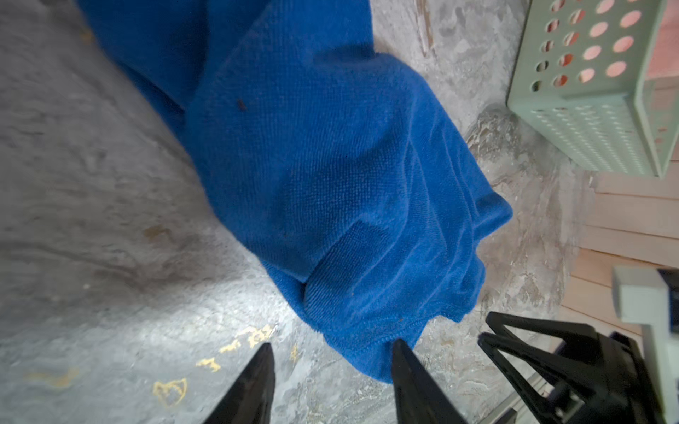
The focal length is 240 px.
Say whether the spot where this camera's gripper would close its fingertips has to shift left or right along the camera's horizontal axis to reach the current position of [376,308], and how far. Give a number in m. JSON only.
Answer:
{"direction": "right", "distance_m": 0.028}

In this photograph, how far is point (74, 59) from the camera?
78mm

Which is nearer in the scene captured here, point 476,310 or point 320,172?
point 320,172

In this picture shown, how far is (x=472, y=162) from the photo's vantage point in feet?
0.639

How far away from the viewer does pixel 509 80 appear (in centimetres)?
22.3

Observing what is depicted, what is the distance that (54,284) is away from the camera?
0.282 ft

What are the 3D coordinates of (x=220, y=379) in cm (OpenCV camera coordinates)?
(-6.0, 8.1, 12.7)

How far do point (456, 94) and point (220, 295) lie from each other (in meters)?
0.208

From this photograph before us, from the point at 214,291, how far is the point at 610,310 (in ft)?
2.567

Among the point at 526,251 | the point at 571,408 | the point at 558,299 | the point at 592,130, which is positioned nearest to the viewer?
the point at 571,408

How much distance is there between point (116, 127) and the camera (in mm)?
87

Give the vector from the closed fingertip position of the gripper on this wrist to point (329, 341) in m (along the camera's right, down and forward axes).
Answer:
(-0.001, 0.020, 0.052)

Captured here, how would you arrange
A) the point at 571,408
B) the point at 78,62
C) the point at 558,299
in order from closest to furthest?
the point at 78,62
the point at 571,408
the point at 558,299

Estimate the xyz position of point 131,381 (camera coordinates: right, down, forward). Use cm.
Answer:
(-8.9, 6.7, 10.5)

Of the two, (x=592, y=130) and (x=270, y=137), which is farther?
(x=592, y=130)

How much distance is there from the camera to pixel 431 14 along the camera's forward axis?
0.512 ft

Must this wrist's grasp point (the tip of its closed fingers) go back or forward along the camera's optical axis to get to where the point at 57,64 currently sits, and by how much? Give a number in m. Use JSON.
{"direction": "back", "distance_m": 0.018}

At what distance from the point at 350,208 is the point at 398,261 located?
57mm

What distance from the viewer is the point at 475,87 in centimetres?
19.7

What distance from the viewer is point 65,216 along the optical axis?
84 millimetres

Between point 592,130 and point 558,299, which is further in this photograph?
point 558,299

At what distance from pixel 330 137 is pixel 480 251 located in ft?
0.780

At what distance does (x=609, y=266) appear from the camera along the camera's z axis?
20.17 inches

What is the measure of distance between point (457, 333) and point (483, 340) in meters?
0.040

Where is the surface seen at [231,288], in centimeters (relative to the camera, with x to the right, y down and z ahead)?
(-5.1, 3.4, 12.1)

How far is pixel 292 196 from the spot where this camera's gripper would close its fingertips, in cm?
6.1

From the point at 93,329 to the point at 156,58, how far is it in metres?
0.101
